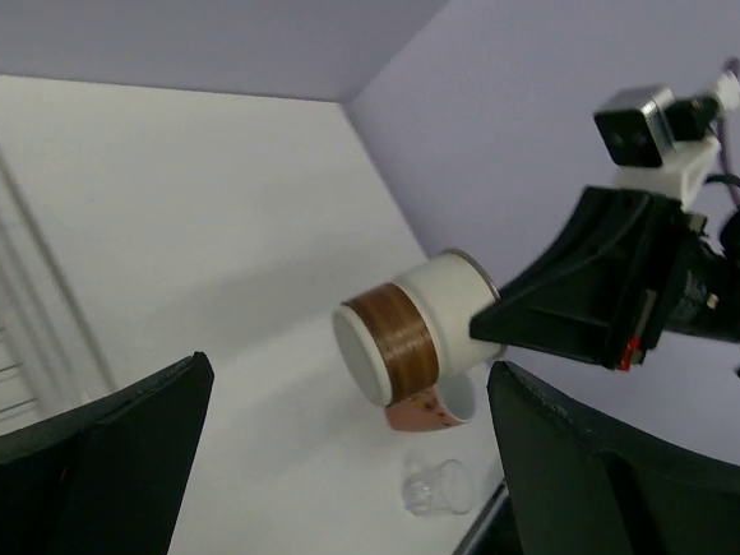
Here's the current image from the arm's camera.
the cup near (402, 332) longest dimension ... 4.1 in
estimated width of the cup near (402, 332) ... 2.6 in
depth of the cup near (402, 332) ... 11.2 in
